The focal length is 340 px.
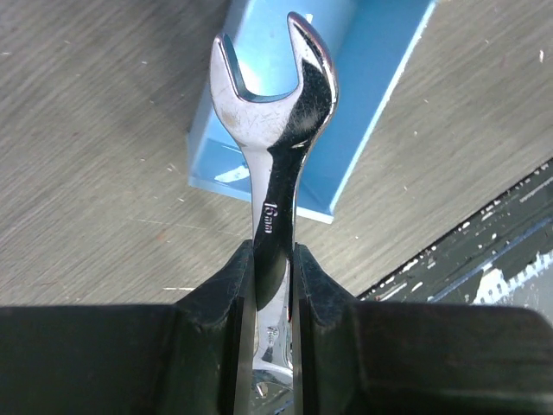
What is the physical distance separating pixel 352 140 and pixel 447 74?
0.408ft

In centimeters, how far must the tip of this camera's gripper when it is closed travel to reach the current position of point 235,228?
10.1

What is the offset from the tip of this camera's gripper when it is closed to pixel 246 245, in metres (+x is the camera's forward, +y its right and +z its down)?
(-0.014, -0.010, -0.002)

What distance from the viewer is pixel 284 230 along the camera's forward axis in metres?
0.114

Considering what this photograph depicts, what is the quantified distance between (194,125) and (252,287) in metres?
0.121

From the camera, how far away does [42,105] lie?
18.2cm

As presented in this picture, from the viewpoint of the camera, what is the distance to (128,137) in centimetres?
20.1

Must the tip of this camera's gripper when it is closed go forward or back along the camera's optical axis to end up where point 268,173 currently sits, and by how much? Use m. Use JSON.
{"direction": "back", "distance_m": 0.044}

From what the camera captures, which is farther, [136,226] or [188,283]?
[188,283]

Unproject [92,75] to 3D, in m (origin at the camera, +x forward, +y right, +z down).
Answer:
(0.182, -0.101, -0.073)

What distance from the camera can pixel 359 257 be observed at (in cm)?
29.1

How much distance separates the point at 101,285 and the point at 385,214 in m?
0.223

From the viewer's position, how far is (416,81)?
0.234 m

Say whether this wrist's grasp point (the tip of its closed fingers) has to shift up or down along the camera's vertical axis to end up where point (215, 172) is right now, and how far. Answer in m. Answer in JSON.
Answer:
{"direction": "up", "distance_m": 0.034}

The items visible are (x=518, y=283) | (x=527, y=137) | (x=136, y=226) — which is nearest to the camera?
(x=136, y=226)

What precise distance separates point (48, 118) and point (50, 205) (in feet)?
0.176

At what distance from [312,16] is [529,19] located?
0.535 feet

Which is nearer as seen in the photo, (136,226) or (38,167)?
(38,167)

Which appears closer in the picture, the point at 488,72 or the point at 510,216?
the point at 488,72

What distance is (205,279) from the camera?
259mm

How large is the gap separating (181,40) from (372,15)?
0.343 ft

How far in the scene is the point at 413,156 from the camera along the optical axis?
0.855ft

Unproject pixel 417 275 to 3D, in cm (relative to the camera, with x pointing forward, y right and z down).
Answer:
(32.0, 13.4, 6.3)

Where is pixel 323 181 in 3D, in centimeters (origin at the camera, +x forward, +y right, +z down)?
(18.4, 2.5, -1.5)

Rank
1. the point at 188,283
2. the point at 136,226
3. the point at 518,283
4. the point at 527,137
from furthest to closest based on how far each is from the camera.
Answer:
the point at 518,283, the point at 527,137, the point at 188,283, the point at 136,226

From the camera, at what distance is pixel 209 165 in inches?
6.50

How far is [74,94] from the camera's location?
184 millimetres
